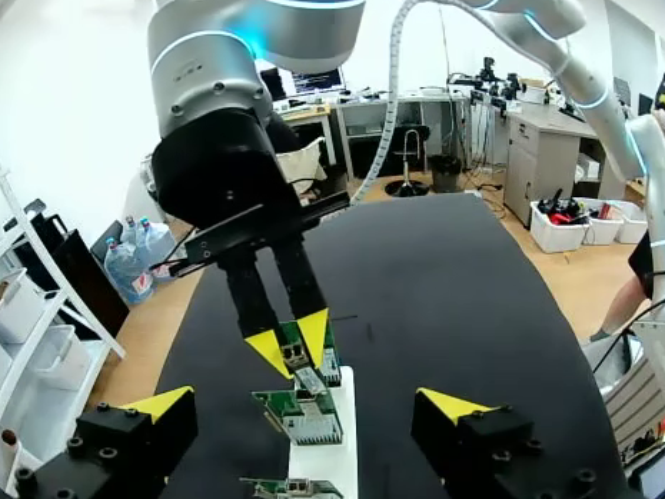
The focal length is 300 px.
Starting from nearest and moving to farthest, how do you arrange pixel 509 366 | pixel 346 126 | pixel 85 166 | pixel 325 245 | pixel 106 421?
pixel 106 421 < pixel 509 366 < pixel 325 245 < pixel 85 166 < pixel 346 126

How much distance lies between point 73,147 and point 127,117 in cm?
77.9

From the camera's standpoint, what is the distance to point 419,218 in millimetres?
674

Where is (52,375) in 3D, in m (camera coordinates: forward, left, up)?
(0.893, 1.373, -0.581)

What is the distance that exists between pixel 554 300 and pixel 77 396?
1872 millimetres

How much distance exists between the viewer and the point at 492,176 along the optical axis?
253.5cm

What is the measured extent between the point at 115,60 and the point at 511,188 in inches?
142.23

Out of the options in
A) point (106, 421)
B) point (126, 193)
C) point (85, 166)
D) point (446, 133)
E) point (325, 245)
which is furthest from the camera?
point (446, 133)

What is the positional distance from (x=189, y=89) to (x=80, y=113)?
2.606 meters

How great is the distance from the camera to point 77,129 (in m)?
1.602

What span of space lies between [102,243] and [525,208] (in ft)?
10.157

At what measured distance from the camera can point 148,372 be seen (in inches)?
51.12

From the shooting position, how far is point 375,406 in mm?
340

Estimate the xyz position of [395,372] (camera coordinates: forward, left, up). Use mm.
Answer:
(376, -88, -163)

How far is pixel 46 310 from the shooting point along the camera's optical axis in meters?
0.915

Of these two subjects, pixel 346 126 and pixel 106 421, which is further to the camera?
pixel 346 126

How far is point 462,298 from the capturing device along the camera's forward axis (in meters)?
0.465

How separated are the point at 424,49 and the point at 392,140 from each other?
1205mm

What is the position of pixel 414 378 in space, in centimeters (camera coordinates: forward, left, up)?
(36.5, -11.2, -16.8)

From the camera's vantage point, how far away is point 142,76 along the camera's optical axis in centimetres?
232.6

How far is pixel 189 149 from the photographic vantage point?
0.466ft

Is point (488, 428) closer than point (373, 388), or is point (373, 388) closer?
point (488, 428)

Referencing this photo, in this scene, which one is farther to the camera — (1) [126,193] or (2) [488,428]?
(1) [126,193]
